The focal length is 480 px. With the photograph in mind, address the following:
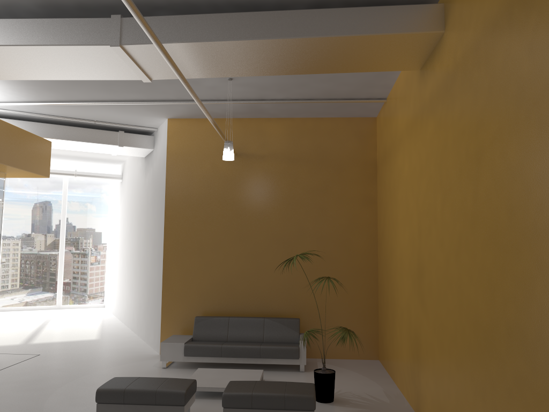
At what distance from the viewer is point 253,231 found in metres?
8.98

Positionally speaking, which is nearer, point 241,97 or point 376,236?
point 241,97

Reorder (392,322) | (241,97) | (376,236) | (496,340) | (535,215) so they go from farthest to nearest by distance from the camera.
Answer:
(376,236) → (241,97) → (392,322) → (496,340) → (535,215)

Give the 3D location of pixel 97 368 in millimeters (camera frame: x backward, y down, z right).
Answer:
(-7758, 2655, -2891)

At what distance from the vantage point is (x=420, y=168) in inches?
221

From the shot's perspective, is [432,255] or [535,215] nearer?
[535,215]

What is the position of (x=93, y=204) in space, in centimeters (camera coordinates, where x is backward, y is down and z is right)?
(-1616, -6, -617)

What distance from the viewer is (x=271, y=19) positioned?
4.78 meters

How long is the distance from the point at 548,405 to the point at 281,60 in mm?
4061

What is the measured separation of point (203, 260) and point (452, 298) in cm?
548

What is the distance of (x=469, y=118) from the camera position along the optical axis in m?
3.94

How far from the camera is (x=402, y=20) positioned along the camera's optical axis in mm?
4692

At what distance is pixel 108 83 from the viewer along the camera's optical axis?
7.37m

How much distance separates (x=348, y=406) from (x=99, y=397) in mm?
2990

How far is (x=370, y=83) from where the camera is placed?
7244 millimetres

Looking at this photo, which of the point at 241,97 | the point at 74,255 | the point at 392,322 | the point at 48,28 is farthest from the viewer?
the point at 74,255

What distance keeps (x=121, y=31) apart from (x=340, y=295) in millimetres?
5892

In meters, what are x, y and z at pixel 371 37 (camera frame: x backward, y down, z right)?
(-4.75, -1.68, 0.97)

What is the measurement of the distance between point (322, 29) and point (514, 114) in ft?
7.47

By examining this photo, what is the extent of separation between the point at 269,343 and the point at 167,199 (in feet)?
10.9

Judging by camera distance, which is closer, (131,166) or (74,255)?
(131,166)

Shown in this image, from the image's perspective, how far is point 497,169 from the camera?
337cm

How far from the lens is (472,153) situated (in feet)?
12.7
